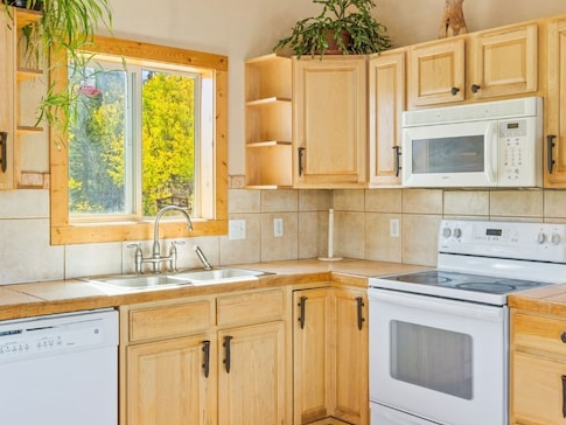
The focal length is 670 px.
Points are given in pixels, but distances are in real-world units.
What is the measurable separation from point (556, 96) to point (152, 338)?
2.00 m

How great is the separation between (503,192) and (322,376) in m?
1.34

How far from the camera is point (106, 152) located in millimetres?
3516

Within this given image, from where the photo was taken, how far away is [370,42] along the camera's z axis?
367 centimetres

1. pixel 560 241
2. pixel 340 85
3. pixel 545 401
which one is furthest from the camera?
pixel 340 85

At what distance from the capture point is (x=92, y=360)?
269cm

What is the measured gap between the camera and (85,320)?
2683 millimetres

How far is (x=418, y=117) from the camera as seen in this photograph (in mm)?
3302

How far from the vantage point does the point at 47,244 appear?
10.4ft

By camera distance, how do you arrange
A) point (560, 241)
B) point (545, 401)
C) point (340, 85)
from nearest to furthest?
point (545, 401)
point (560, 241)
point (340, 85)

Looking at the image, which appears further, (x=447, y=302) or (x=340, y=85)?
(x=340, y=85)

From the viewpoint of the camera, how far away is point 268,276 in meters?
3.31

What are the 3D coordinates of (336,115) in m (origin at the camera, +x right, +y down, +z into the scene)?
(0.29, -0.53, 3.66)

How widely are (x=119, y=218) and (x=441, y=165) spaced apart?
167 centimetres

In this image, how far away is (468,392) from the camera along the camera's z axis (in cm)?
287

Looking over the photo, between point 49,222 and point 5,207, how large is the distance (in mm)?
212

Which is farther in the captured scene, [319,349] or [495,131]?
[319,349]

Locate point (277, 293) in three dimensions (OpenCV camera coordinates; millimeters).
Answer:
(-28, 400, 3337)

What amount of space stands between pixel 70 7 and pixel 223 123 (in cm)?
117

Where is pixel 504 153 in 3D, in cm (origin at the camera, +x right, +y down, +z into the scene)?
(98, -26, 296)

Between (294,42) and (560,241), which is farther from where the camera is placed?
(294,42)

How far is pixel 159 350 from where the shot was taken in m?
2.90

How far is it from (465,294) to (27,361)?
5.80 feet
